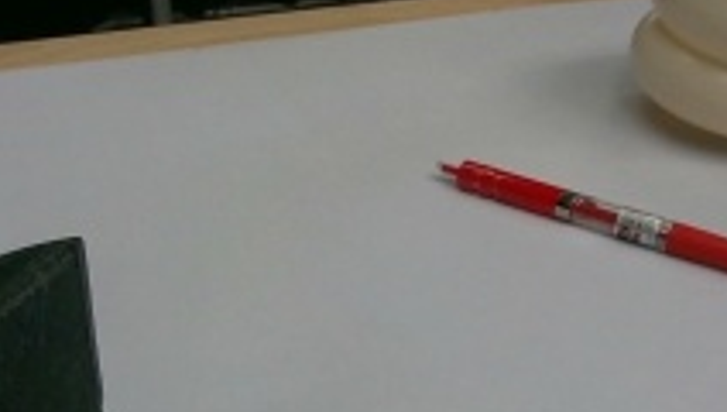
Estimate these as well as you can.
Prompt: Is the pen at (622, 224) less than 50cm away from where the picture was taken?
Response: yes

Prompt: Of the spot at pixel (649, 386) and the spot at pixel (406, 49), is the latter farther from the camera?
Response: yes

Prompt: The spot at pixel (420, 84) — depth, in cm?
Response: 40.4

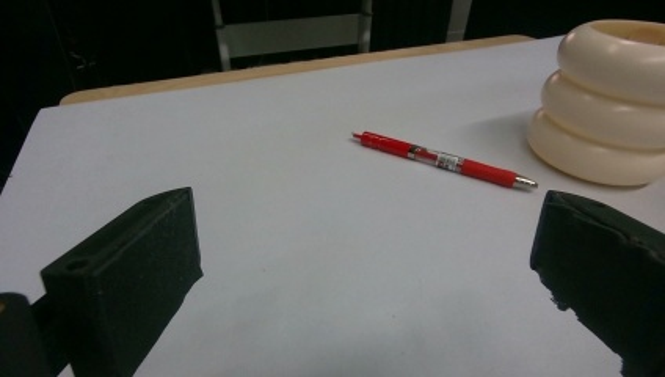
Prompt: Is the red pen at (444, 159) less than 20cm away from where the picture was taken?
Response: no

Prompt: Of the spot at pixel (85, 80) and the spot at pixel (336, 355), is the latter farther from the camera?
Response: no

Prompt: The spot at pixel (168, 143) — depth, in cm?
Response: 29.8

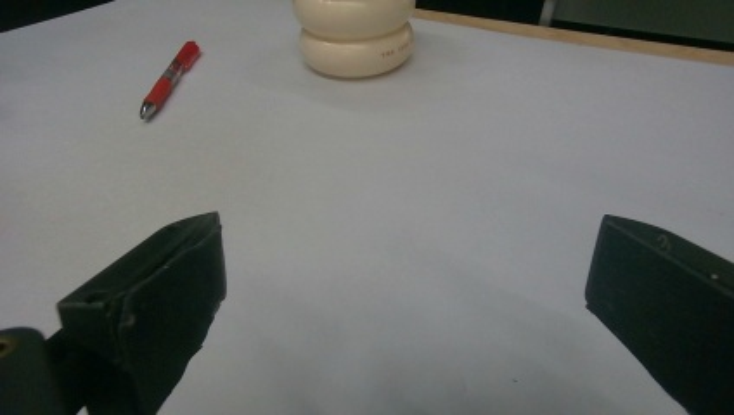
Prompt: Is the spot at pixel (298, 234) less than 37cm away from where the picture was taken?
Response: yes

Prompt: Of the holder at (357, 40) and the spot at pixel (558, 137), is the latter farther from the camera?
Response: no

Prompt: The pen at (168, 78) — depth, in cm?
Response: 31.7

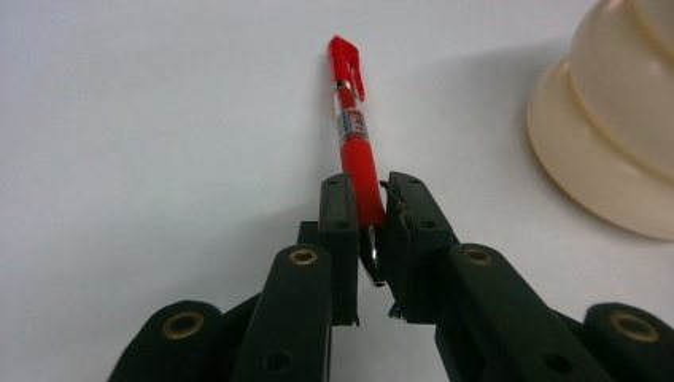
Prompt: Is the spot at pixel (490, 190) less than 10cm away from where the picture was taken?
Response: no

Prompt: Of the red pen at (355, 144) and the spot at pixel (302, 241), is the latter farther from the camera?
Response: no

Prompt: The spot at pixel (302, 226) — depth, in cm?
Response: 9.4

